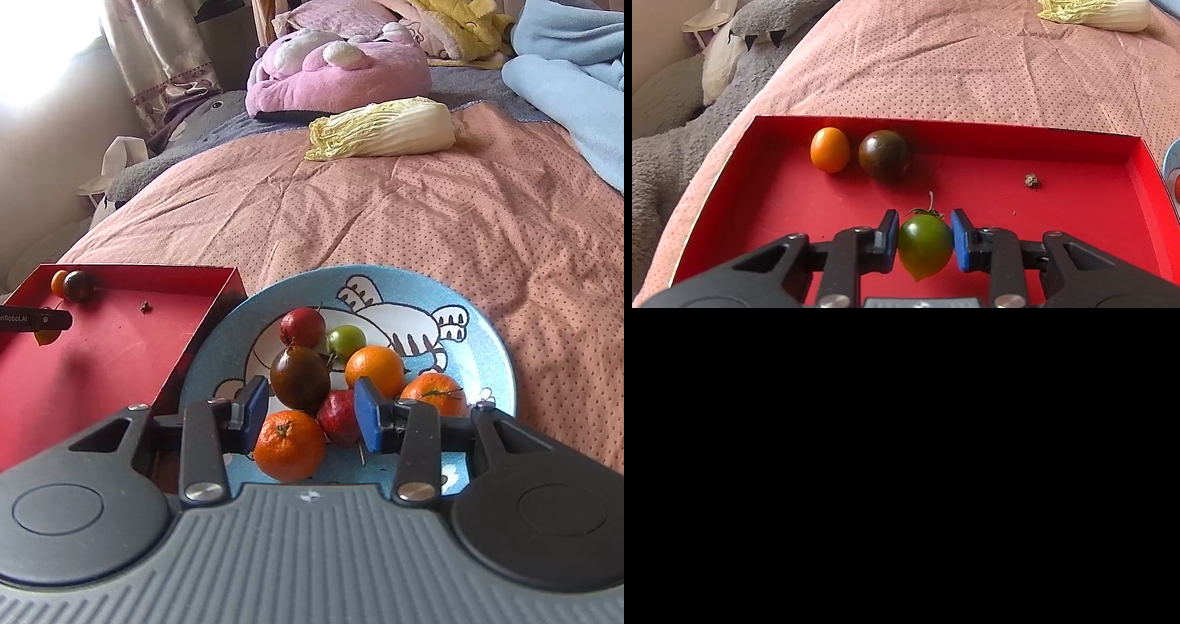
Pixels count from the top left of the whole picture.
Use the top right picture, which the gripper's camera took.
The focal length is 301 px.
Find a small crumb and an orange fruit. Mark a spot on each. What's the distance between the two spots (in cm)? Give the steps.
Small crumb: pixel (1032, 181), depth: about 21.4 cm
Orange fruit: pixel (828, 150), depth: about 20.5 cm
Difference across the image: about 15.0 cm
Depth difference = 21.4 - 20.5 = 0.9 cm
Distance = sqrt(difference across the image^2 + depth difference^2) = sqrt(15.0^2 + 0.9^2) = 15.0 cm
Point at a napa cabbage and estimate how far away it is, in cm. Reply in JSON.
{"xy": [1094, 4], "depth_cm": 37.0}
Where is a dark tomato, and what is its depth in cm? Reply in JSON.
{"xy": [885, 154], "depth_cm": 19.9}
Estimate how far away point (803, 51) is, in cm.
35.6
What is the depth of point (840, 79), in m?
0.296
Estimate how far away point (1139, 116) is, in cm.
27.2
